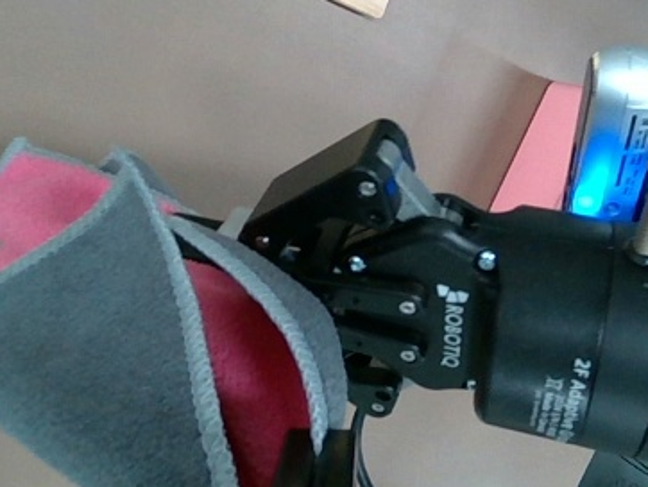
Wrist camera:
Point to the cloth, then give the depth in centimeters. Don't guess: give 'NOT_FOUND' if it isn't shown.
(122,344), 19 centimeters
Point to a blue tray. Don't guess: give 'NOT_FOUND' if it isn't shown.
NOT_FOUND
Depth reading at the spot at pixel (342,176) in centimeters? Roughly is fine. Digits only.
22
